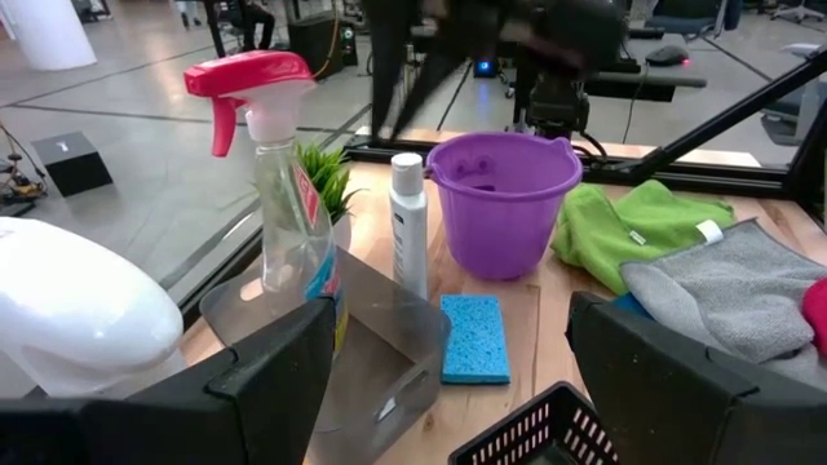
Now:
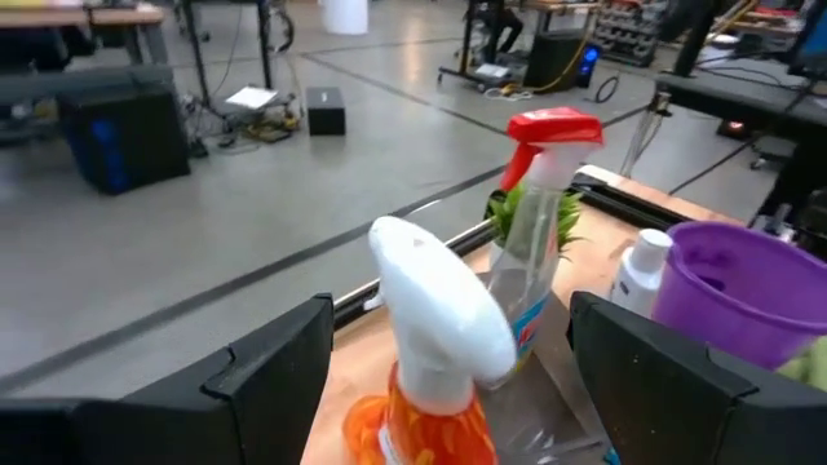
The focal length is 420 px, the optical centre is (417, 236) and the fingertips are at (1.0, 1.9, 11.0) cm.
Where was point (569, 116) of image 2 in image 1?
[258, 56]
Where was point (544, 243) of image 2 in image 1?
[301, 201]
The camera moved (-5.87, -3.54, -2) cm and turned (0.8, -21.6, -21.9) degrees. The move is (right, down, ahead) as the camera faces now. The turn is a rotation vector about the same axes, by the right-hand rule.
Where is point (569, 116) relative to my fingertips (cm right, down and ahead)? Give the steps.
In image 1: (258, 56)
Lens distortion: small
Without the rotation = (258, 56) rotated by (-0.8, 21.6, 21.9) degrees = (493, 54)
Shift in x = 493 - 569 = -76 px
Pixels from centre = 493 - 417 = 76 px
Depth = (focal length * move right - pixels from centre * move ahead) / shift = (420 * (-5.87) - 76 * (-2)) / (-76) = (-2465.4 - (-152)) / (-76) = -2313.4 / (-76) = 30.4 cm
Right of the camera = (x - centre x) * depth / focal length = (569 - 417) * 30.4 / 420 = 11.0 cm
Down from the camera = (y - centre y) * depth / focal length = (116 - 236) * 30.4 / 420 = -8.7 cm
From the fingertips = (right, down, depth) - fingertips = (11.0, -8.7, 30.4) - (1.0, 1.9, 11.0) = (10.0, -10.6, 19.4) cm
Between the fingers? no
